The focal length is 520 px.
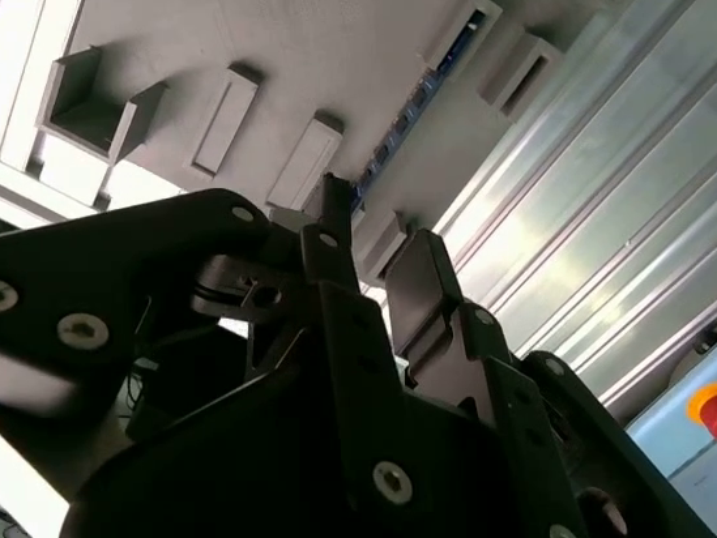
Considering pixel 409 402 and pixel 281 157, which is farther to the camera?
pixel 281 157

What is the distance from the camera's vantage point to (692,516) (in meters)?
0.093

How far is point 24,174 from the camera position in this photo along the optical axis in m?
0.285

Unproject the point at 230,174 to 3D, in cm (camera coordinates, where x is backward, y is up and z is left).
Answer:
(-27.7, 5.1, 6.9)

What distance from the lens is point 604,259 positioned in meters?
0.315

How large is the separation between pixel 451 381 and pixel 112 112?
232 mm

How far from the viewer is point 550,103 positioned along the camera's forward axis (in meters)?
0.268

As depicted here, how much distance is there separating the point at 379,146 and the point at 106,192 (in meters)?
0.159

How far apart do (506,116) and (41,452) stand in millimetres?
234

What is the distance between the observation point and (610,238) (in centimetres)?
30.7

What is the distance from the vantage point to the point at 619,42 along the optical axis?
25.3 cm

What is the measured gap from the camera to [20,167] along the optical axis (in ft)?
0.927

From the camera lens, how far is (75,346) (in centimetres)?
6.5

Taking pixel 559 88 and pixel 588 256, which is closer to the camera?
pixel 559 88

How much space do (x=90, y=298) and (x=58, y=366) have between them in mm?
13

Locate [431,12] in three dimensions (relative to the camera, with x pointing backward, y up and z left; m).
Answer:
(-0.241, 0.120, -0.034)

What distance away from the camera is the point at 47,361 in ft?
0.203

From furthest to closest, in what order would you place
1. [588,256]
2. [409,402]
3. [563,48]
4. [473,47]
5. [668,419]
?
[668,419] → [588,256] → [563,48] → [473,47] → [409,402]

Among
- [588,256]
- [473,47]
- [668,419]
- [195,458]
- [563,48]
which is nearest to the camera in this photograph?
[195,458]

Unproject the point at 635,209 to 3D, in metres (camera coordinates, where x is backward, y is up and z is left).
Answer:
(-0.298, 0.034, -0.157)

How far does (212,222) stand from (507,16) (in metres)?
0.203

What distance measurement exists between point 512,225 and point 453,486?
0.809 ft

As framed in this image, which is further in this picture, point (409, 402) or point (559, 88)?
point (559, 88)
